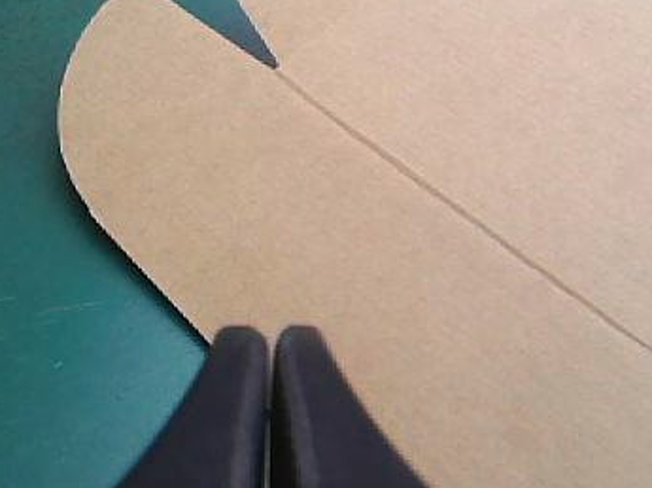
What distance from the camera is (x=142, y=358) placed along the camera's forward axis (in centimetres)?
32.7

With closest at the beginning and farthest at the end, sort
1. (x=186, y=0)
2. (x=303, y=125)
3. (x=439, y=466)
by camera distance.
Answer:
(x=439, y=466) < (x=303, y=125) < (x=186, y=0)

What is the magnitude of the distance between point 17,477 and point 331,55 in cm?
21.2

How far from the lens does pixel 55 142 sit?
0.405 metres

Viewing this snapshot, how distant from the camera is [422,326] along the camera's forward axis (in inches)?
12.91

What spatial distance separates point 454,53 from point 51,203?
0.178m

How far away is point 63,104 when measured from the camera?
16.02 inches

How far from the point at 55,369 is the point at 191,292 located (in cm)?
5.6

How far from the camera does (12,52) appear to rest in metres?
0.451

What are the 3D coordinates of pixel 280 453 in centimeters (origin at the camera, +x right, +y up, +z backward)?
(-0.5, -2.1, -9.9)

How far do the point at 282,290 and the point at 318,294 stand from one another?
0.52 inches

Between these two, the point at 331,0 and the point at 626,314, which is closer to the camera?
the point at 626,314

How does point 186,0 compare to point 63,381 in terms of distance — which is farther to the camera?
point 186,0

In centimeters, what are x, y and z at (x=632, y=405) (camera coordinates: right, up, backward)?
(9.4, -4.9, -30.4)

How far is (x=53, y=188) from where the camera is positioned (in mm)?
384

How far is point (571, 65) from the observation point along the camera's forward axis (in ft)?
1.228

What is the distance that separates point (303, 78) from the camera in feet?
1.300

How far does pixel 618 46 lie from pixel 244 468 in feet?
1.074

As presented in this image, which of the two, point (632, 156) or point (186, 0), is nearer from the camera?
point (632, 156)

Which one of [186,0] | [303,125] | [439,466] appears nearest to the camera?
[439,466]

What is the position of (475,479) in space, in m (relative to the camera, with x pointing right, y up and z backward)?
(0.045, -0.071, -0.299)

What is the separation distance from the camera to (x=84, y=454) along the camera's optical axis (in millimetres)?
299

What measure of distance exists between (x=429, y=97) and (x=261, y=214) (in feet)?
0.278
